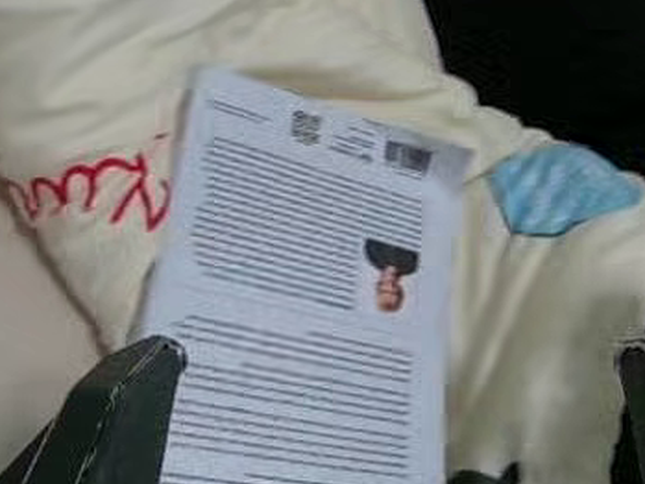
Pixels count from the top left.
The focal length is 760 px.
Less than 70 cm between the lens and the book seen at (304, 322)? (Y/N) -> Y
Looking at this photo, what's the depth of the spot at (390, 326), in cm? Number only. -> 34.6
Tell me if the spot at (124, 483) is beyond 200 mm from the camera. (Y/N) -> N
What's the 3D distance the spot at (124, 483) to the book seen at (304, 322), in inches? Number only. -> 9.1
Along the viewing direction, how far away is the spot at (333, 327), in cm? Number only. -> 32.9
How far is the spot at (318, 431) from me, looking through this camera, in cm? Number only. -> 31.4
